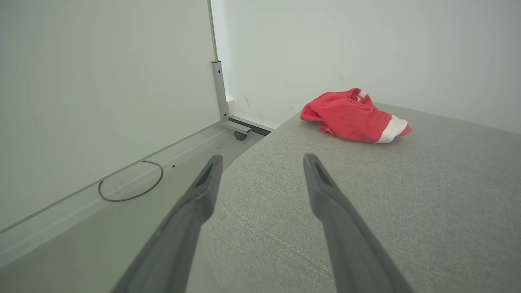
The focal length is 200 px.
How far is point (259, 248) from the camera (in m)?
0.24
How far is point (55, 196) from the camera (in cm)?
58.3
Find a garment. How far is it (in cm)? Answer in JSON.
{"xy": [351, 119], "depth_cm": 34.2}
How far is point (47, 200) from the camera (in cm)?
56.9
